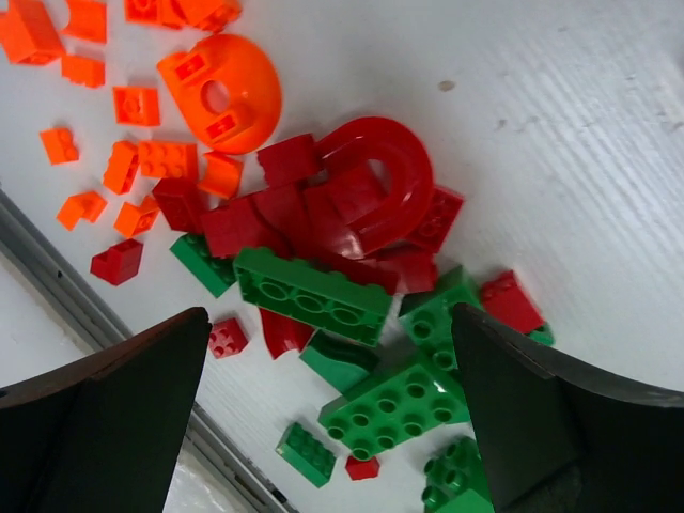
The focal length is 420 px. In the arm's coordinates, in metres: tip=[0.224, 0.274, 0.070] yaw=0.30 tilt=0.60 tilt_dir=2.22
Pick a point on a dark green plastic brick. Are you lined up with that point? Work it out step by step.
Dark green plastic brick: pixel (215, 273)
Going straight down, the gripper lands at: (338, 299)
Gap right in the image ≈ -0.063 m
Gap up in the image ≈ 0.001 m
Image right, in the arm's axes = (cos(yaw), sin(yaw)) = (cos(0.30), sin(0.30)) = (0.955, 0.296)
Image up, in the arm's axes = (-sin(yaw), cos(yaw)) = (-0.296, 0.955)
Move = gap right * image right + gap up * image up = -0.063 * (0.955, 0.296) + 0.001 * (-0.296, 0.955) = (-0.060, -0.018) m
Goal = tip + move = (0.224, 0.274) + (-0.060, -0.018) = (0.164, 0.256) m
Length of the move = sqrt((-0.060)^2 + (-0.018)^2) = 0.063 m
Lined up (within 0.02 m)? 0.063 >= 0.02, so no
